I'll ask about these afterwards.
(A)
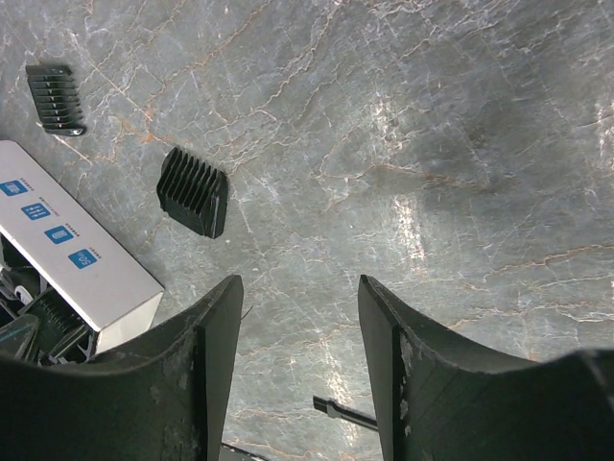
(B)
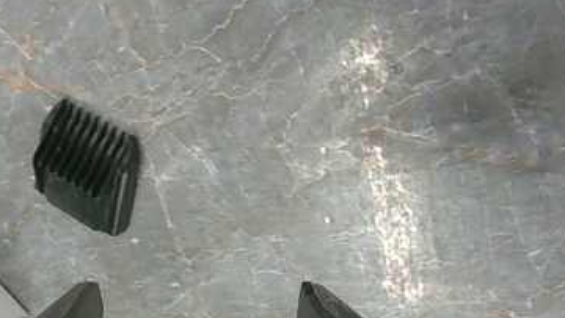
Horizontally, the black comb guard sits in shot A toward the left.
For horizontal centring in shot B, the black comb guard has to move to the right.
